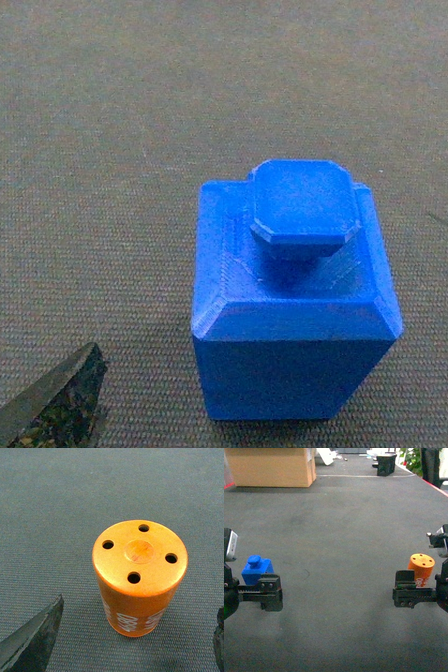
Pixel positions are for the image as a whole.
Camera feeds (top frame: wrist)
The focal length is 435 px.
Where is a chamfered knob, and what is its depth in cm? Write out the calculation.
Position in the image: (294, 300)
Edges: (194, 290), (393, 290)
Apparent size = 393 - 194 = 199 px
True size ≈ 4.3 cm
Distance = focal length * true size / apparent size = 435 * 4.3 / 199 = 9.4 cm
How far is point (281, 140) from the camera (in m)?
0.237
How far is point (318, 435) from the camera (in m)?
0.145
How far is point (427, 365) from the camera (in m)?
0.163
